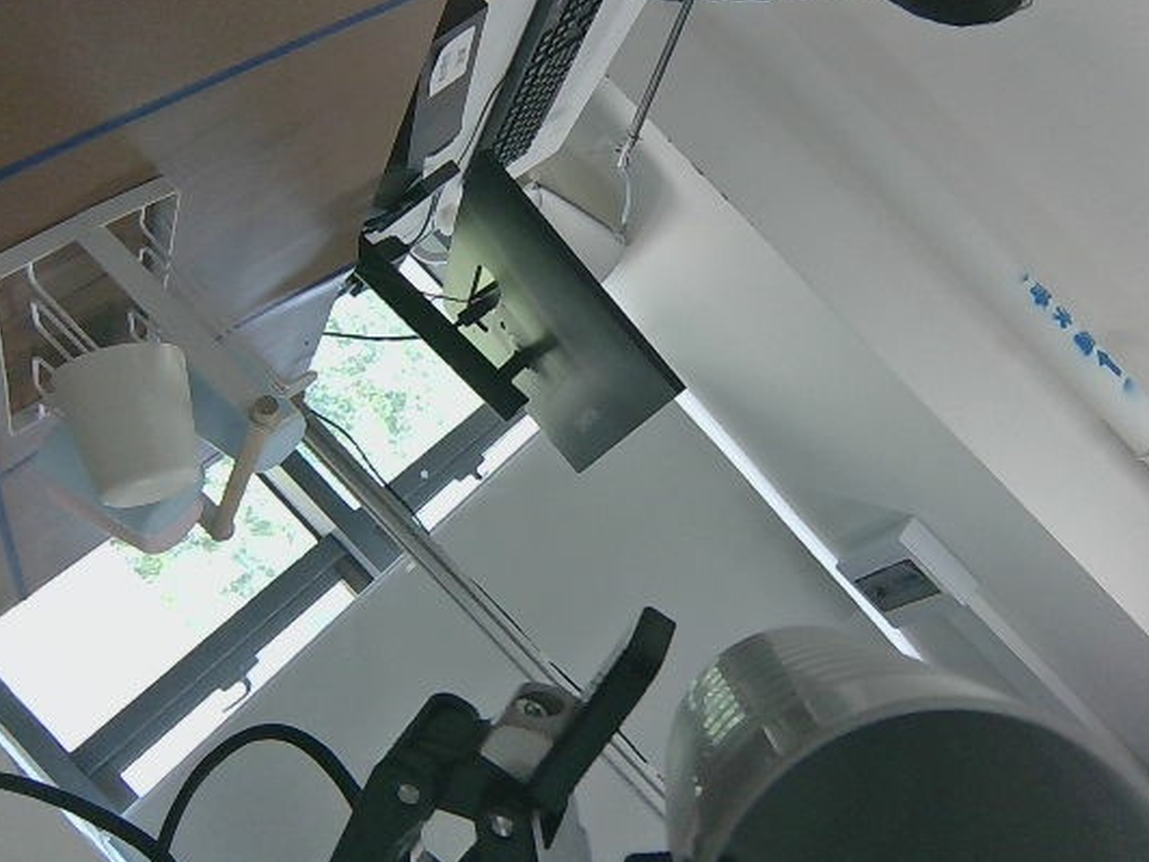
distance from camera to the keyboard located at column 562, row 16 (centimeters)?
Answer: Approx. 123.0 cm
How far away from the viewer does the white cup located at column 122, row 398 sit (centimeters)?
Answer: Approx. 58.5 cm
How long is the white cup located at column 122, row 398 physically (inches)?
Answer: Approx. 3.7 in
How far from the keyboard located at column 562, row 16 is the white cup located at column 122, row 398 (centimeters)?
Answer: Approx. 82.0 cm
